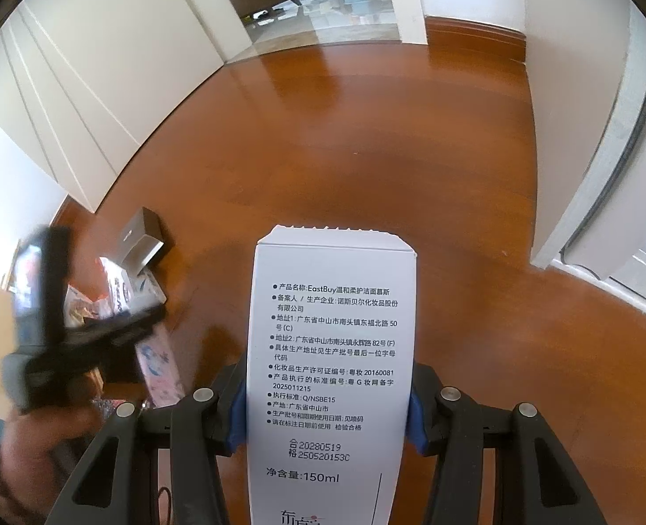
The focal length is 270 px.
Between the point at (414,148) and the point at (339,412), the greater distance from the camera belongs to the point at (414,148).
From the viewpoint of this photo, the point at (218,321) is 28.3 centimetres away.
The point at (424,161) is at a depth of 30.1 centimetres.
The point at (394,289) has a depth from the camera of 8.8 centimetres.
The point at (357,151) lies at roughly 34.0 centimetres from the camera.
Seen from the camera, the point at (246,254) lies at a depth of 31.3 centimetres.
